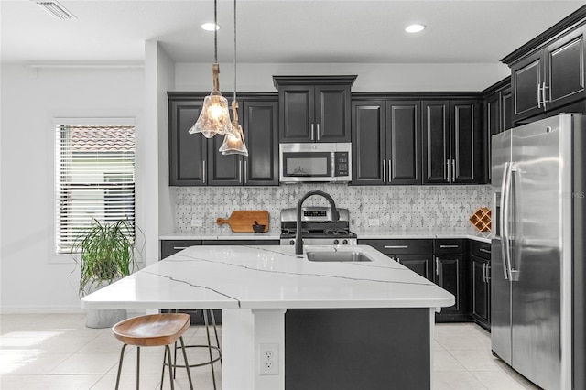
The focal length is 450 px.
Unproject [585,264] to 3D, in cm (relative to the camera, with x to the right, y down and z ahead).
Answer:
(171, 40, 265)

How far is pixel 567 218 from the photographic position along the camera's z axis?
2666 mm

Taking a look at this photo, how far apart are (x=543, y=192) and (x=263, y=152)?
278cm

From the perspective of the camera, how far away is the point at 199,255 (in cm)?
281

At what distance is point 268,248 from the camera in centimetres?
318

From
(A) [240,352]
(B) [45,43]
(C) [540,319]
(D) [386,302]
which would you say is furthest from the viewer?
(B) [45,43]

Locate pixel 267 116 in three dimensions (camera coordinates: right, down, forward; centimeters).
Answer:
(-27, -83, 484)

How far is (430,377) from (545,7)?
10.6 ft

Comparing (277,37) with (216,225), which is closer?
(277,37)

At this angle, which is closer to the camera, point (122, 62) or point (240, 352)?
point (240, 352)

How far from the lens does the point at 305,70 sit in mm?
5148

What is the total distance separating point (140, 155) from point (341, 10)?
2.78 meters

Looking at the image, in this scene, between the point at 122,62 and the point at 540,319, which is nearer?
the point at 540,319

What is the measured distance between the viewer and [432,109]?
15.8 feet

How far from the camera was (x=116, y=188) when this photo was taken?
519 cm

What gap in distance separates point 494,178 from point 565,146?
881mm

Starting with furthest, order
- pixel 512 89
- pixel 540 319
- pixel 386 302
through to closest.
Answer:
pixel 512 89, pixel 540 319, pixel 386 302

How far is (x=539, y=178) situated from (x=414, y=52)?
237 cm

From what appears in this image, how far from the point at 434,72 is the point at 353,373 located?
4.21 meters

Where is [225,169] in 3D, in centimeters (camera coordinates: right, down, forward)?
(-72, -27, 483)

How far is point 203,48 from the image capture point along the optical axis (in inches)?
182

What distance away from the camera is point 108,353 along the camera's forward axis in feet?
12.3

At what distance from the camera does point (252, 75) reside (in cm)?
516
